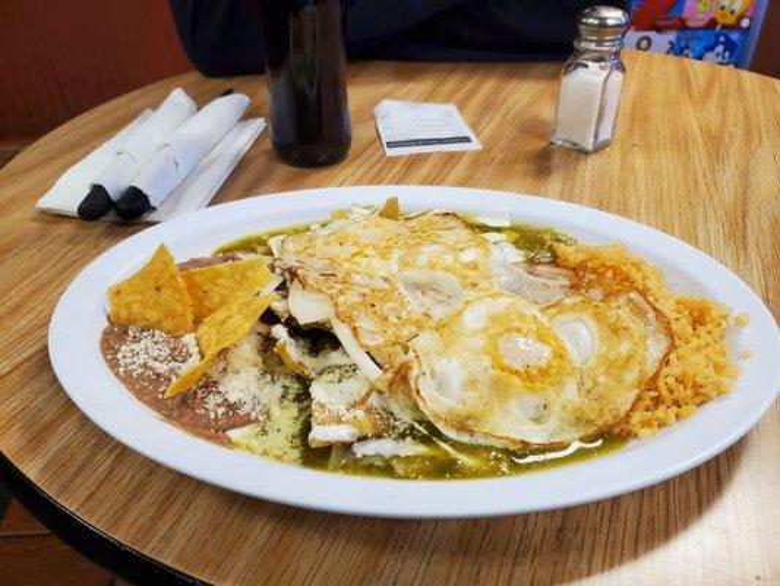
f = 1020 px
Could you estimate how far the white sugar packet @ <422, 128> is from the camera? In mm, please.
726 millimetres.

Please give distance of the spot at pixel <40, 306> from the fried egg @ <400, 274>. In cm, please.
19.1 centimetres.

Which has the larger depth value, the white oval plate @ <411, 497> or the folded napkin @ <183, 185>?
The folded napkin.

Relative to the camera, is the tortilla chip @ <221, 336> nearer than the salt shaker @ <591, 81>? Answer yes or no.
Yes.

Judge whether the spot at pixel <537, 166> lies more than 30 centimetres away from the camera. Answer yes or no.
Yes.

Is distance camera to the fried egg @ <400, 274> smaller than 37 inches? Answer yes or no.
Yes.

